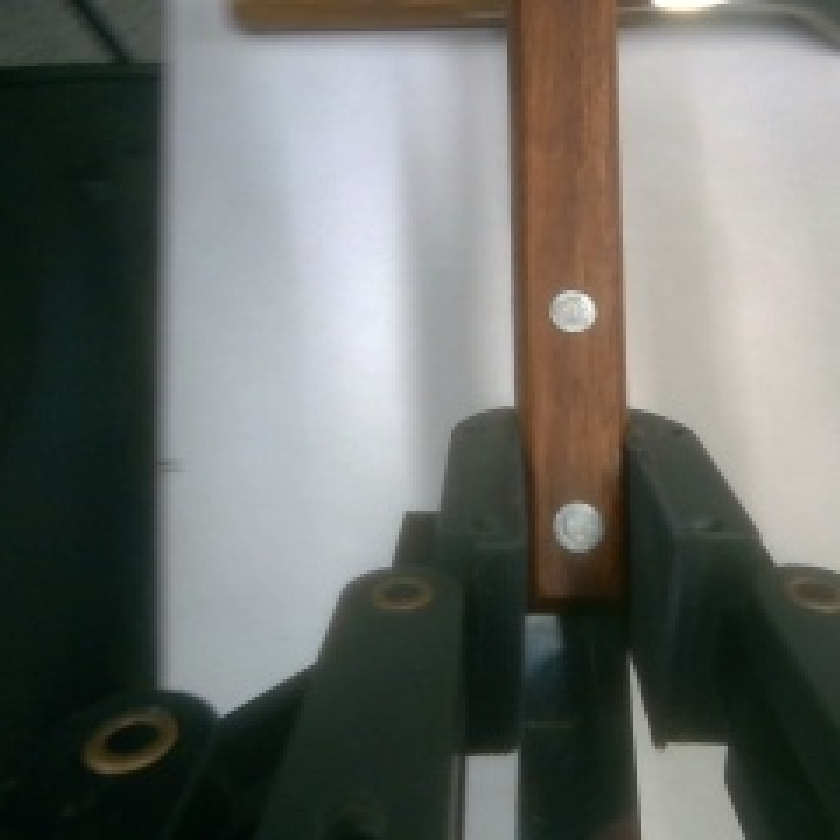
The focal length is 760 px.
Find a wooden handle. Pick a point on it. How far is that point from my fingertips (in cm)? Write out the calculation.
Where the fingertips would meet: at (559, 464), depth: about 11.2 cm
Wooden handle: at (547, 397), depth: about 8.7 cm
Forward = object depth - fingertip depth = 8.7 - 11.2 = -2.5 cm
Right of the fingertips: about -0.3 cm
Down from the fingertips: about -0.9 cm
Straight-line distance = sqrt(forward^2 + right^2 + down^2) = sqrt((-2.5)^2 + (-0.3)^2 + (-0.9)^2) = 2.7 cm
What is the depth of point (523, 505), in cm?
7.8
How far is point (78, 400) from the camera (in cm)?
18.4
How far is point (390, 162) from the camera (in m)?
0.173
